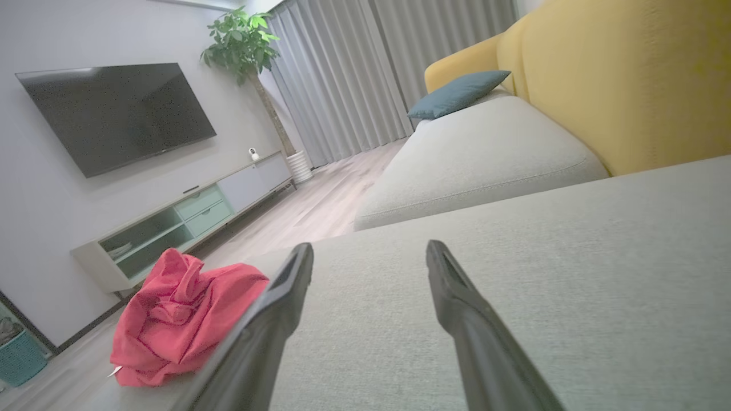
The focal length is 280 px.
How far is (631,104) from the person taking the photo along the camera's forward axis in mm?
424

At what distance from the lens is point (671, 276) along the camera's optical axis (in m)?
0.192

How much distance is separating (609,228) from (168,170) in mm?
2953

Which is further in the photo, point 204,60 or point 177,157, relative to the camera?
point 204,60

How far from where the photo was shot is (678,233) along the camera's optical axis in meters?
0.222

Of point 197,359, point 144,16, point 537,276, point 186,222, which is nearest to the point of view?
point 537,276

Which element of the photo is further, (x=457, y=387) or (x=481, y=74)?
(x=481, y=74)

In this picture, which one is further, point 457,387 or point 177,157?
point 177,157

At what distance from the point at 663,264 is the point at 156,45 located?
11.734ft

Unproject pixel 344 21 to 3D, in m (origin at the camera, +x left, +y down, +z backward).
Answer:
(0.263, -2.481, -3.324)

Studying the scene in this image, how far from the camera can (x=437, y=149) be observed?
85.8 centimetres

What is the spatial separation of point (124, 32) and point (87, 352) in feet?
8.285

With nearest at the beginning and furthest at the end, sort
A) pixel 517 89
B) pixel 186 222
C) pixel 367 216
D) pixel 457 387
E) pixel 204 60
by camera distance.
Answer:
pixel 457 387
pixel 367 216
pixel 517 89
pixel 186 222
pixel 204 60

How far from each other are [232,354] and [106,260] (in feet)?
7.321

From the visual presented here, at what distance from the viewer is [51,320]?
1.607m

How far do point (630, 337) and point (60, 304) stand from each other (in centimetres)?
257.9

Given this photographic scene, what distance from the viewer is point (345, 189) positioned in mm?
2425

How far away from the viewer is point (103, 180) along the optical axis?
198.0cm

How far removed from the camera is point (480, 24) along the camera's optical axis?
9.653 feet

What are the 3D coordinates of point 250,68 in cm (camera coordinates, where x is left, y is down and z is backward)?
(133.1, -185.1, -321.5)

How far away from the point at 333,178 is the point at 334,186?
1.201 ft

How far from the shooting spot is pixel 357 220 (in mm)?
725

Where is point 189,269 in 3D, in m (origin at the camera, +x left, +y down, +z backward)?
(0.207, 0.048, -0.326)
